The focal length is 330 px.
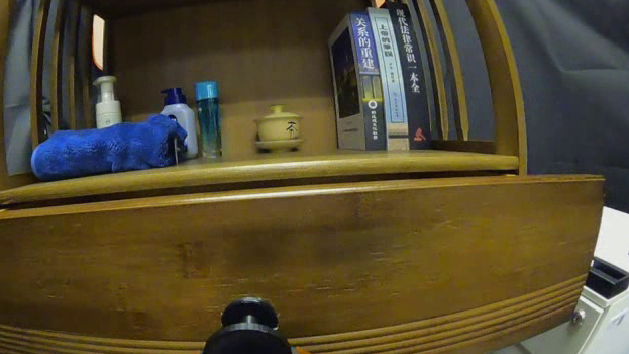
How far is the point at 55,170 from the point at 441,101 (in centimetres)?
51.3

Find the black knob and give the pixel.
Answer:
(247, 348)

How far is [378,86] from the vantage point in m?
0.45

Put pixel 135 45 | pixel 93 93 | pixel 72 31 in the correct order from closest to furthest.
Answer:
1. pixel 72 31
2. pixel 93 93
3. pixel 135 45

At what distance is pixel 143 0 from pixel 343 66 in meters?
0.41

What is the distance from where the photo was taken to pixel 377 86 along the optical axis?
0.45 metres

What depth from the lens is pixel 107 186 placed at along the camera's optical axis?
24.6 centimetres

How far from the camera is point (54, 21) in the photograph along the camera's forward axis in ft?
1.07

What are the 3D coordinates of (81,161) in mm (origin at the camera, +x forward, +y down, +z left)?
(298, -28, 259)

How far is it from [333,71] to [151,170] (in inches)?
16.34

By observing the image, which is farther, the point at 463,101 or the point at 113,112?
the point at 113,112

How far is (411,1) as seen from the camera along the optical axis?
438 millimetres

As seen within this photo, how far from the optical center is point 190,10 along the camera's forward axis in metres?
0.57

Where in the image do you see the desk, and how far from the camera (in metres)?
(255,168), 0.264 metres

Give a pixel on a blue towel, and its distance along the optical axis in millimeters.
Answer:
(108,149), 311 millimeters

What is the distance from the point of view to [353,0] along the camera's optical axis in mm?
608

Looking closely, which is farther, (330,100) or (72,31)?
(330,100)

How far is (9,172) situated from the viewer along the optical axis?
0.24 meters

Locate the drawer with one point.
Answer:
(259, 266)

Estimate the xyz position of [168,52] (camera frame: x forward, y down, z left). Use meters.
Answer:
(0.577, -0.306, 0.283)

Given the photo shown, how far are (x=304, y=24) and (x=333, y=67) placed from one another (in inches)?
5.39
